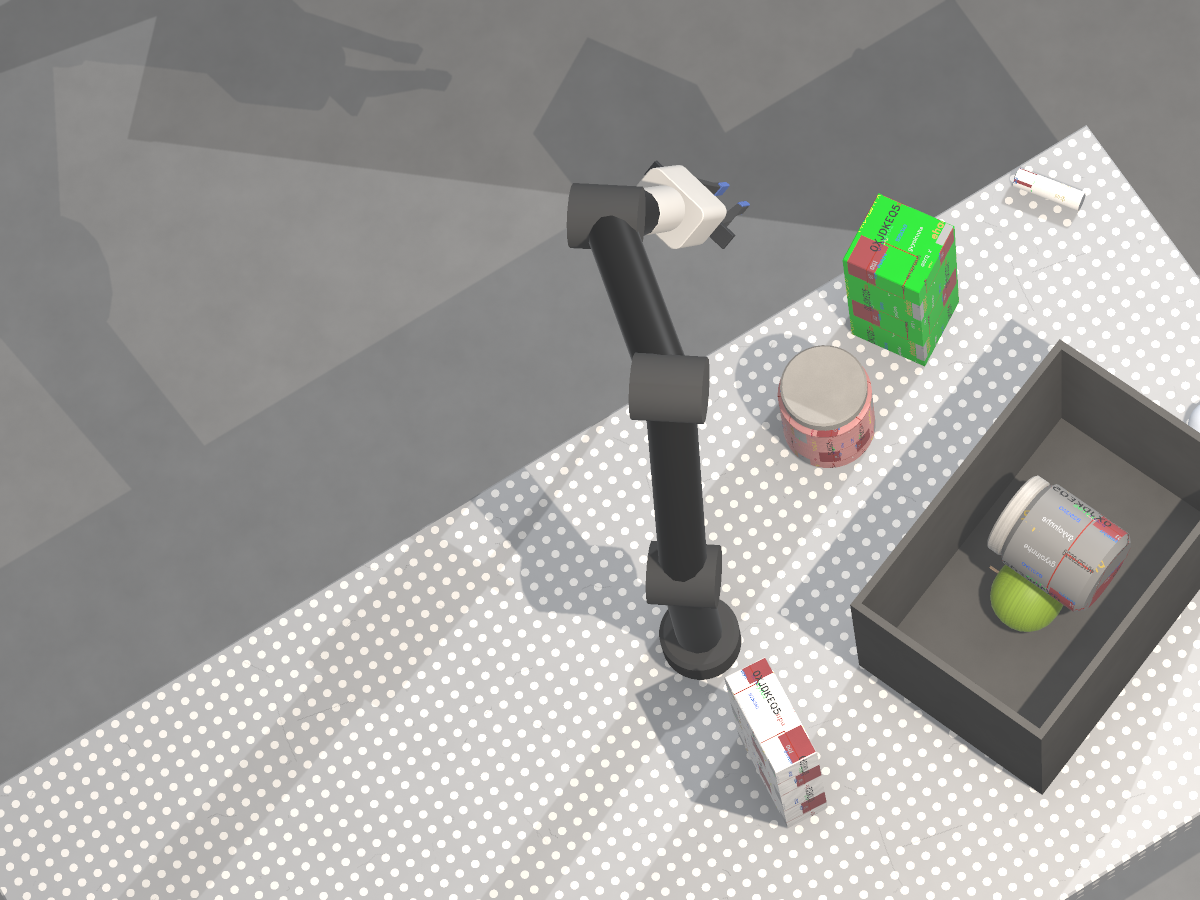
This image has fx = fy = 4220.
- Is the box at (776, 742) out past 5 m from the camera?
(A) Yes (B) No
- (B)
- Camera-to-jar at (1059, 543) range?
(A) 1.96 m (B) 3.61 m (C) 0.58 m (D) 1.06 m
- (B)
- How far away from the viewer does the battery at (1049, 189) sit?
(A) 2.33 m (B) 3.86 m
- (B)
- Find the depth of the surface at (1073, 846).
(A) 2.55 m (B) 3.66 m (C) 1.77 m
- (B)
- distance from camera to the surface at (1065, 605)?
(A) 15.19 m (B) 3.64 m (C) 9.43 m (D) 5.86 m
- (B)
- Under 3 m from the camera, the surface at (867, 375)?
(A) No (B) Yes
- (A)
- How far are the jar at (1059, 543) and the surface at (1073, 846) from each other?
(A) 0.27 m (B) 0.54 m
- (A)
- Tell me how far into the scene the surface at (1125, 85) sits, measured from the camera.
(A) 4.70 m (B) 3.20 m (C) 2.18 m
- (A)
